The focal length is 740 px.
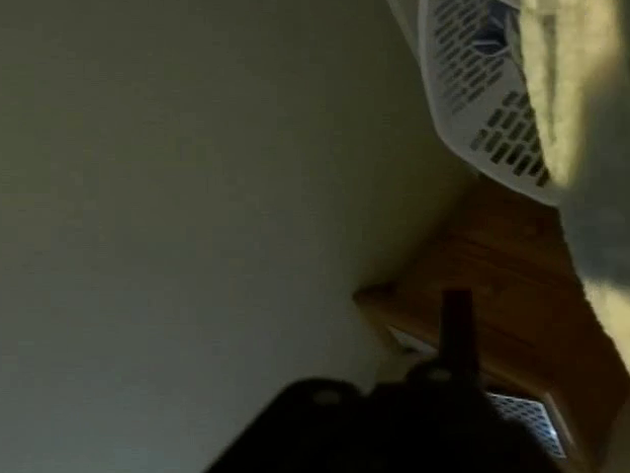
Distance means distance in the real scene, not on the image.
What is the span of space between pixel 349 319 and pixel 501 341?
47.5 centimetres

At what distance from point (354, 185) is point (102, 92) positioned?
64.4 cm

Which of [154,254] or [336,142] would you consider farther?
[336,142]

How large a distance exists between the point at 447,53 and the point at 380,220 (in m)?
0.514

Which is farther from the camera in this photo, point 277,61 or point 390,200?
point 390,200

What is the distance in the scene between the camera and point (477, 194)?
1983 mm

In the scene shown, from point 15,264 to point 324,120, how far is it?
0.728 m

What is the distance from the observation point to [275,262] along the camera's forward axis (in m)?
1.783

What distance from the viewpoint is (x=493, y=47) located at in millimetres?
1639

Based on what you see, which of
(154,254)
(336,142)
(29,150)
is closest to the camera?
(29,150)

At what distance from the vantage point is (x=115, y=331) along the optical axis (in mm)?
1591

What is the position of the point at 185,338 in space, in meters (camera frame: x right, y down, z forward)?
(-0.274, 0.223, 1.686)

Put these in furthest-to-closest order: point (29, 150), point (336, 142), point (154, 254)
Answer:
point (336, 142) > point (154, 254) > point (29, 150)

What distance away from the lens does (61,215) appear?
4.863 feet

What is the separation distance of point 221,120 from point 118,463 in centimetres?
75.4

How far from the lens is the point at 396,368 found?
2.058m

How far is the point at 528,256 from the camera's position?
1.733 meters

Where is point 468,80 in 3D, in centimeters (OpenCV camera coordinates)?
(35.1, -35.7, 166.7)

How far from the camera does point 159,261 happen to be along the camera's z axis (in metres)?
1.617

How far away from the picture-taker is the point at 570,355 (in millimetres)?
1481

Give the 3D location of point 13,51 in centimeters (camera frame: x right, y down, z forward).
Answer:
(-50.4, -31.6, 137.7)

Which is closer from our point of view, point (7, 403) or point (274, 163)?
point (7, 403)

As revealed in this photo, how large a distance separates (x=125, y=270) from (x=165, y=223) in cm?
12.3
